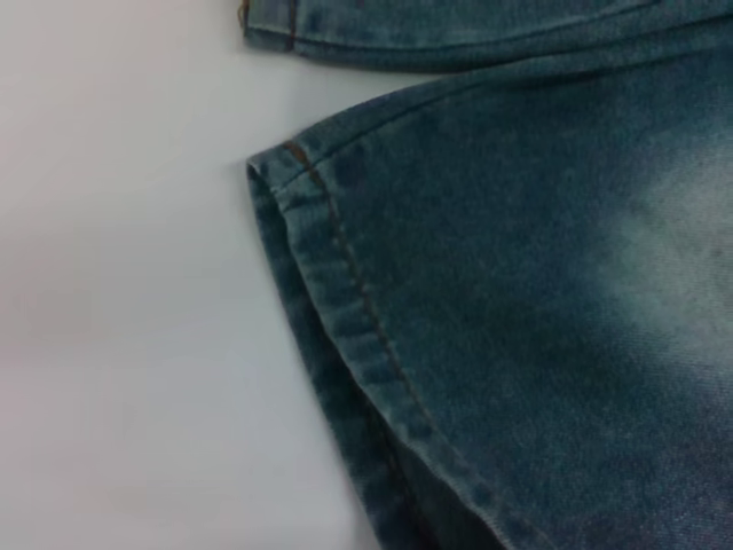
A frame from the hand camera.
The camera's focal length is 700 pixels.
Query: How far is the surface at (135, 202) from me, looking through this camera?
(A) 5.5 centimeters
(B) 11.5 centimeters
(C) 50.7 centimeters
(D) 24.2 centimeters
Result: (D)
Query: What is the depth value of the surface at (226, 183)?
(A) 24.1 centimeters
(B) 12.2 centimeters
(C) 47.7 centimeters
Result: (A)
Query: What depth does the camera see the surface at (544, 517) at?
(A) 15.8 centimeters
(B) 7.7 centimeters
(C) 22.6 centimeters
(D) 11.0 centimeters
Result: (C)
